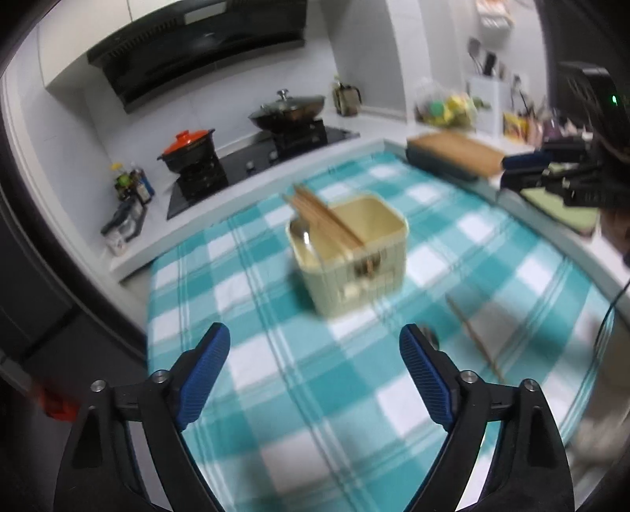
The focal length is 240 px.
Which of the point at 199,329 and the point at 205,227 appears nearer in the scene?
the point at 199,329

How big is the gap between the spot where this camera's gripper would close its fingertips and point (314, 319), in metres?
0.276

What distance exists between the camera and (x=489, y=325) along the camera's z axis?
0.306m

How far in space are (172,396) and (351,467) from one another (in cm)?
28.4

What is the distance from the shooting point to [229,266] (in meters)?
0.542

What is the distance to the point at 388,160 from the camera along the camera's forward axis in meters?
0.753

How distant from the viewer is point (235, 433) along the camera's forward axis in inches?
11.00

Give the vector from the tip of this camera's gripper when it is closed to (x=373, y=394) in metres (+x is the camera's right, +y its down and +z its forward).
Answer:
(0.083, 0.148, 0.159)

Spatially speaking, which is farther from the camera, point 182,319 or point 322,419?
point 182,319

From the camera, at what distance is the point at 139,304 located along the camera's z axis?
68.6 cm

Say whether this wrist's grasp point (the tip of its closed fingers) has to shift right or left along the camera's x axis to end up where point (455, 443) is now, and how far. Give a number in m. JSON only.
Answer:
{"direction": "right", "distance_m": 0.039}

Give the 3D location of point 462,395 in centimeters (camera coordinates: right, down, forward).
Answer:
(5.3, 4.7, 6.4)

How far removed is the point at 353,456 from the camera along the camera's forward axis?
0.763 ft

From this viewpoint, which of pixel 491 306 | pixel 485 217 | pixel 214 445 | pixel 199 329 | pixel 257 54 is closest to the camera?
pixel 214 445

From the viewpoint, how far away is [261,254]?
54.6cm

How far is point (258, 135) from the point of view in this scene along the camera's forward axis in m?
1.087

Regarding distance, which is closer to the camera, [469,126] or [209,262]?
[209,262]

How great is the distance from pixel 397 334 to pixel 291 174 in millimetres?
554

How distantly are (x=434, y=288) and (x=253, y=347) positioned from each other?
12.87 inches

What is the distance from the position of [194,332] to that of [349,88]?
4.044 feet

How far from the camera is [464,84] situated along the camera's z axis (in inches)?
25.37

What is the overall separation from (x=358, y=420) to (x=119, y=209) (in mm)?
972

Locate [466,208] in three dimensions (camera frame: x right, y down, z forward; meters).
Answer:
(0.379, -0.130, 0.505)

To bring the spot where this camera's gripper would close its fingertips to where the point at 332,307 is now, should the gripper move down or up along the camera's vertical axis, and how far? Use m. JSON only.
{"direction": "down", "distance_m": 0.036}

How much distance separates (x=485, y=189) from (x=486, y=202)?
3.8cm

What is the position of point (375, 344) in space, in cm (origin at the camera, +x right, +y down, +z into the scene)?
(9.5, 12.5, 34.3)

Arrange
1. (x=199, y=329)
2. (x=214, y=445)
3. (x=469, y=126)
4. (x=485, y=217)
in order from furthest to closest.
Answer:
(x=469, y=126) → (x=485, y=217) → (x=199, y=329) → (x=214, y=445)
